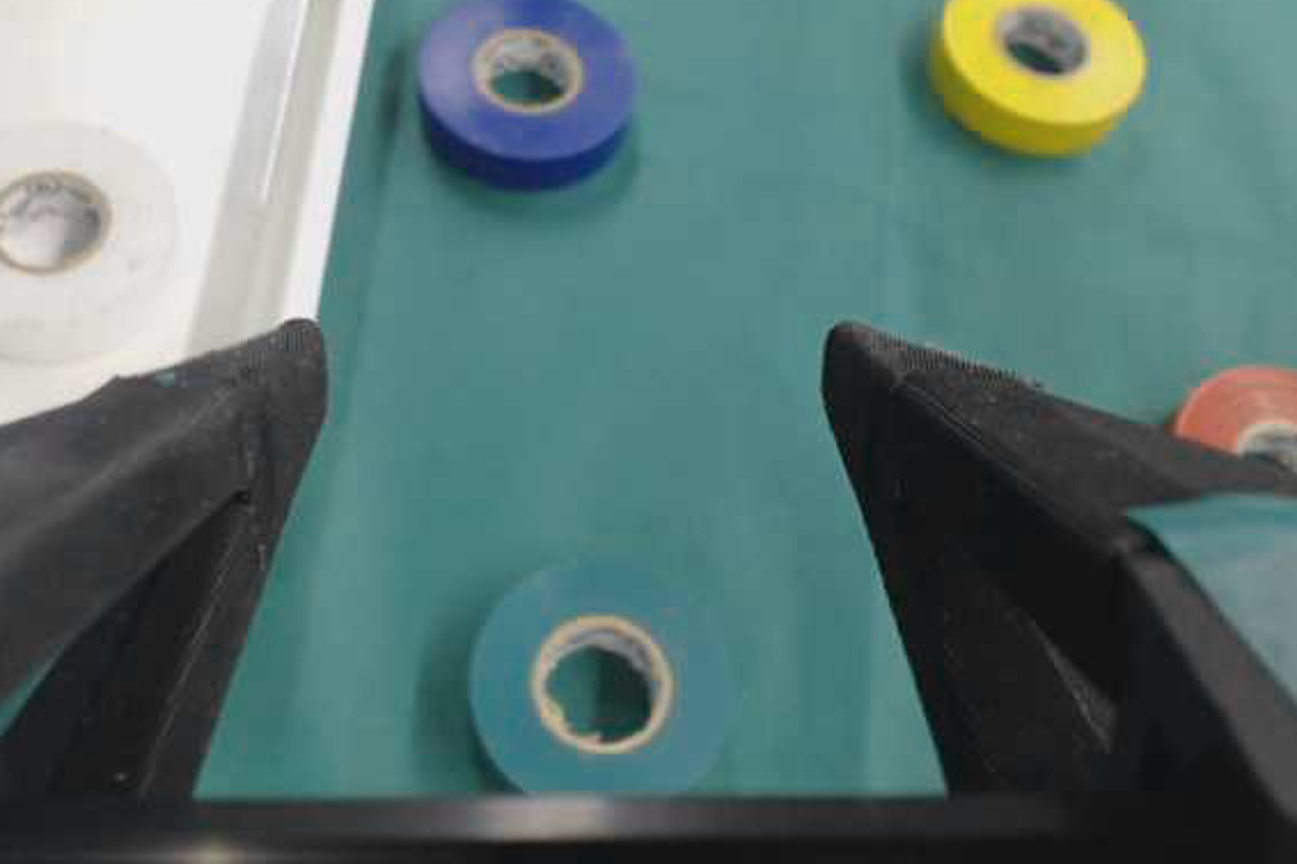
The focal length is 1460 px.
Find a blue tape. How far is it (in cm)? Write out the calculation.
Pixel: (509, 143)
Endpoints: (420, 89), (633, 89)
Size in pixels = 633 − 420 = 213 px
Real size ≈ 7.2 cm
Distance = focal length × real size / size in pixels = 1460 × 7.2 / 213 = 49.4 cm
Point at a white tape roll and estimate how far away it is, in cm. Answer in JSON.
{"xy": [44, 232], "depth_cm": 45.4}
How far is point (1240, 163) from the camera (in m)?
0.531
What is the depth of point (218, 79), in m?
0.499
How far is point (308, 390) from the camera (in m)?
0.162
